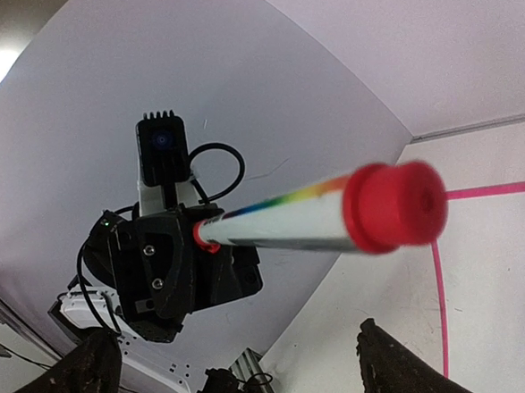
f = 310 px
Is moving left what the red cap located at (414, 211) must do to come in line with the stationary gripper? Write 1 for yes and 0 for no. 1
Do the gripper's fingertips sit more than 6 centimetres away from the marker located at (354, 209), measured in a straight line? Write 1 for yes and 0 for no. 1
